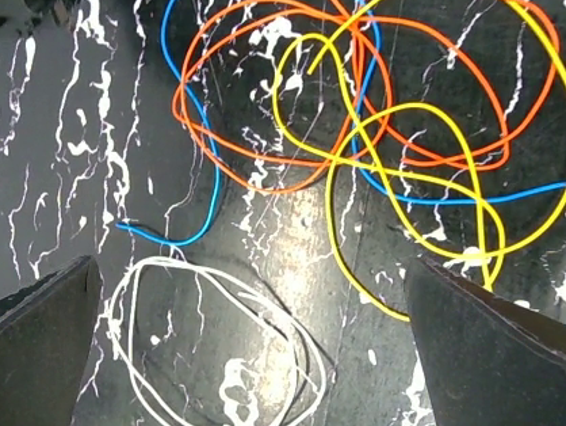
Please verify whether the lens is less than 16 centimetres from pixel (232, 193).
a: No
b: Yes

a

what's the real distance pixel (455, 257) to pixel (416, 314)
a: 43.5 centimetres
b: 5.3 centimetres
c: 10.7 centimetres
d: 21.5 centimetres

c

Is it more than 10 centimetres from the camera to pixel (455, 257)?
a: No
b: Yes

b

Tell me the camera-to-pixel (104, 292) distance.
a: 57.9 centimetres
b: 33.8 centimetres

b

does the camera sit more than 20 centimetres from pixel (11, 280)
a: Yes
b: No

a

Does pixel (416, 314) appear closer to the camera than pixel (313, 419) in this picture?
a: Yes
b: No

a

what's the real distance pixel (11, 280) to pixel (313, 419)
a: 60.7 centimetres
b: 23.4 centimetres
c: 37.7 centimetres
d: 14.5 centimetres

b

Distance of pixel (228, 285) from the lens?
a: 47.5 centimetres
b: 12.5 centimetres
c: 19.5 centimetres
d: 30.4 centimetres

d

